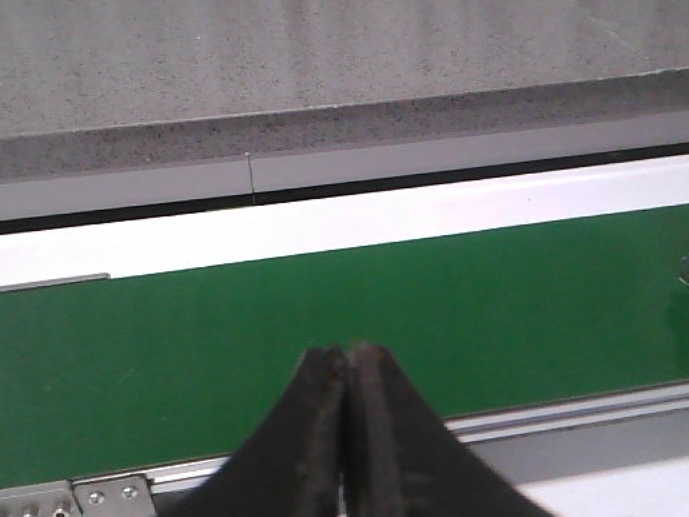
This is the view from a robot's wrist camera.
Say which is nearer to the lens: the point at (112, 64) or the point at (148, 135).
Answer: The point at (148, 135)
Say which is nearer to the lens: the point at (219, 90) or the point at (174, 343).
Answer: The point at (174, 343)
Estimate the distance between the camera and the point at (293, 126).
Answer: 564 mm
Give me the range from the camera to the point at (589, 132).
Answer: 625 mm
